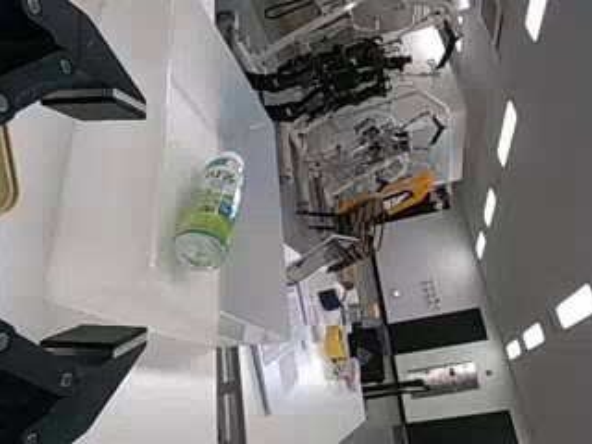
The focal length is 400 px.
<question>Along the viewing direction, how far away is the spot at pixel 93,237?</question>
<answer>27.8 cm.</answer>
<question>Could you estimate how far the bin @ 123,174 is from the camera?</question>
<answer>29.1 cm.</answer>
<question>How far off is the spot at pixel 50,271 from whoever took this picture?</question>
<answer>28.5 cm.</answer>
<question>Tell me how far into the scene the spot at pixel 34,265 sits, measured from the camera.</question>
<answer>28.2 cm.</answer>
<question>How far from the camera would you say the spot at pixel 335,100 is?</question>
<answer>317.8 cm.</answer>
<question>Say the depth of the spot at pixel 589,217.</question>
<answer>348.7 cm.</answer>
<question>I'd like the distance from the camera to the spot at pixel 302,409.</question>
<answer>101.2 cm.</answer>
